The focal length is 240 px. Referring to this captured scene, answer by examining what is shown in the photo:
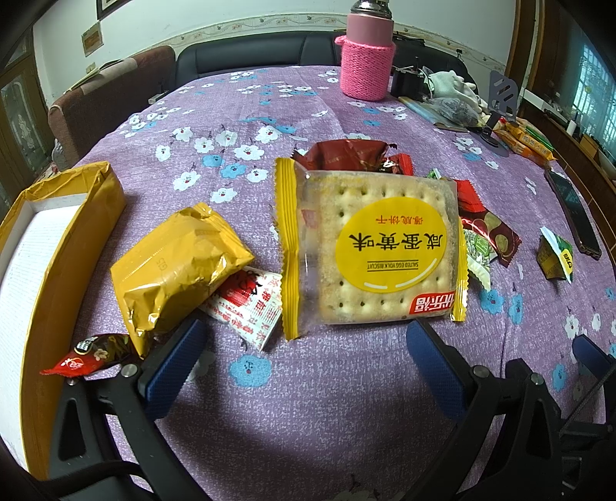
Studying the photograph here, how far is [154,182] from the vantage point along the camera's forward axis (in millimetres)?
179

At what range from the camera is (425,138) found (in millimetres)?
216

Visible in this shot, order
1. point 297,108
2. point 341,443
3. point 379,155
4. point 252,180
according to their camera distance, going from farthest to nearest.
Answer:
point 297,108 > point 252,180 > point 379,155 > point 341,443

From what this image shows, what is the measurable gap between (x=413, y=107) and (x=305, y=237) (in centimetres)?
32.2

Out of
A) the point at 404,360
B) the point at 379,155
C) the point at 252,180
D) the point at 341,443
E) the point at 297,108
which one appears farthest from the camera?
the point at 297,108

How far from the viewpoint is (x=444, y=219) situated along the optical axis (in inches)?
3.90

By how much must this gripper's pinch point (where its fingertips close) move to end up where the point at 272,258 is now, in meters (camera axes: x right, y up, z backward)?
(-0.019, 0.032, -0.002)

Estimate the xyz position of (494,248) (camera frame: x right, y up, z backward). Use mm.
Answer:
(132, 4, -128)

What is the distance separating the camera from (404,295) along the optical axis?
99mm

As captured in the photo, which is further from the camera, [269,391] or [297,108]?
[297,108]

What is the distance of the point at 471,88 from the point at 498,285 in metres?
0.419

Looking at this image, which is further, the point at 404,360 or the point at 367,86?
the point at 367,86

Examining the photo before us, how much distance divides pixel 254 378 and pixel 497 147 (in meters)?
0.414

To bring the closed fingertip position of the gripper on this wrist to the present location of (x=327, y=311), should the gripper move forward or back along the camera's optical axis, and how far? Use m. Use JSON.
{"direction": "back", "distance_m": 0.032}

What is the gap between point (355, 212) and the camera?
0.313 feet

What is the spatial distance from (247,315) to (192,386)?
4.6 cm

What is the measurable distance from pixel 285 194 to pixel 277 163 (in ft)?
0.046

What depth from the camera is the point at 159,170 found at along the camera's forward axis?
0.601ft

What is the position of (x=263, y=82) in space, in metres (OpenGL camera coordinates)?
(-0.079, 0.322, -0.356)

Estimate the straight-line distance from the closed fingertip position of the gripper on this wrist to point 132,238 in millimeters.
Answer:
136

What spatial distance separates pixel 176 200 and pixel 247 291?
11.2 cm

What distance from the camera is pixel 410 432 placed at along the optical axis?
7.8cm

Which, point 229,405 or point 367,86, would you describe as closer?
point 229,405

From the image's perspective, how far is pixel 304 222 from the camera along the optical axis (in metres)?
0.096

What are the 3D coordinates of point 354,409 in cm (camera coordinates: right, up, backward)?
(2.2, -6.9, -8.7)

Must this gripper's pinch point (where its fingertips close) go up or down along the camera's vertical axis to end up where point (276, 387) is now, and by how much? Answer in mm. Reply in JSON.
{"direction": "down", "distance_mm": 24}

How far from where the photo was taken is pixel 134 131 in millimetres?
248
